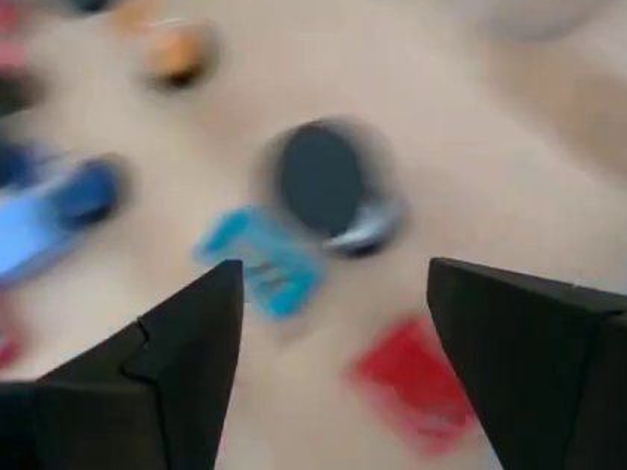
Input: For someone standing opposite the camera and facing it, is the blue block located at (15, 237) to their right or left of the red block located at (403, 375)?
Options: right | left
Output: right
Input: Seen from the camera, to align the gripper with the red block located at (403, 375), should I move the gripper right or left?
Options: right | left
Output: right
